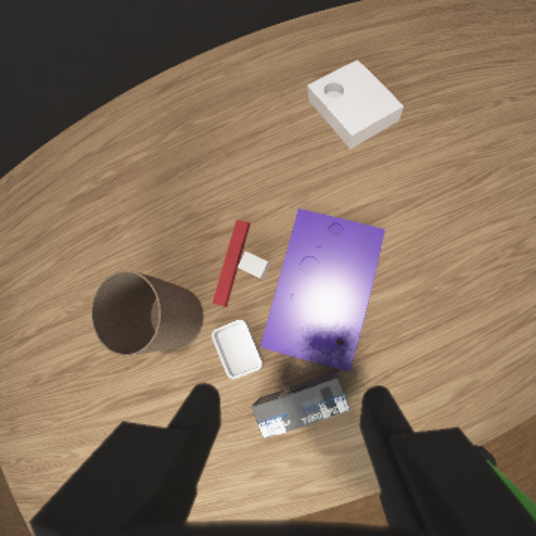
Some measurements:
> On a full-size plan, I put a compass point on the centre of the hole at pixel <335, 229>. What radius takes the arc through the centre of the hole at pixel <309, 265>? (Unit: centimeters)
6.4 cm
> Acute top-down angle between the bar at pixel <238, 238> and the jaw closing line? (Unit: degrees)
76°
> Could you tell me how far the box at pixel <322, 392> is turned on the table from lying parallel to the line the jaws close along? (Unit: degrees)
21°
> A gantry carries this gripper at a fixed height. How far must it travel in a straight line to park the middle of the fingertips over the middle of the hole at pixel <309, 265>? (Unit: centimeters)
11.1 cm
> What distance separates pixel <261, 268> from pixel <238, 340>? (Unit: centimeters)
10.8 cm
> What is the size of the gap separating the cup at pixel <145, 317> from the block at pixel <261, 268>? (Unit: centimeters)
7.7 cm
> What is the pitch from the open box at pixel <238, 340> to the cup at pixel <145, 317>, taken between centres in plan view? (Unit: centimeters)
10.9 cm
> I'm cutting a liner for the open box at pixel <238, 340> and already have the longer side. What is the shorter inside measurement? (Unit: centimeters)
4.6 cm
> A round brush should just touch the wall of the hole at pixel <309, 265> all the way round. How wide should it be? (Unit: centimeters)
2.8 cm
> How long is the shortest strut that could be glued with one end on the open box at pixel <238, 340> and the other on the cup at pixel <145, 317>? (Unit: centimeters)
2.3 cm
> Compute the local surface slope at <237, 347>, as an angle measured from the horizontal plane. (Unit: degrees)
0°
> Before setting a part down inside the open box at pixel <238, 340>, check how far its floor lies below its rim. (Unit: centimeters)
1.6 cm
